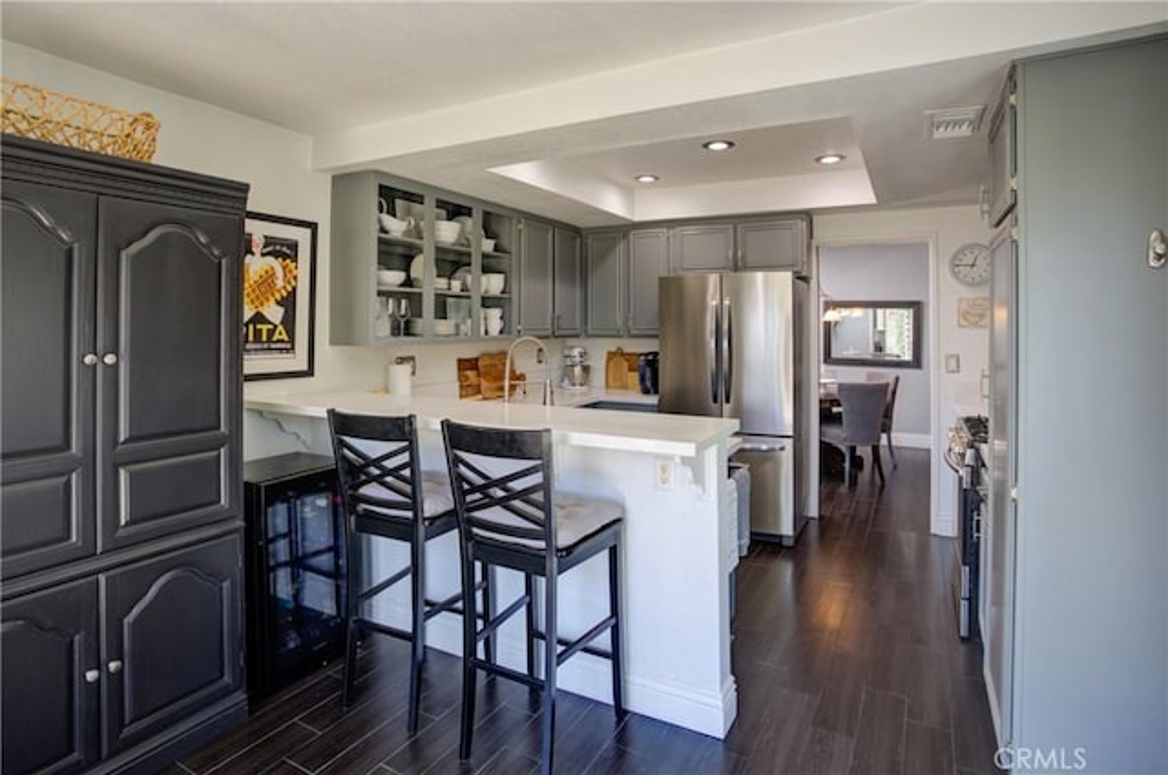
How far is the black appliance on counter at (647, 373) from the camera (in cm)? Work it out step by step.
Edge pixels: (649, 351), (649, 395)
Physical size ≈ 33.9 cm
Size in pixels = 395 - 351 = 44 px
Focal length ≈ 680 px
Depth = focal length * physical size / size in pixels = 680 * 33.9 / 44 = 523.9 cm
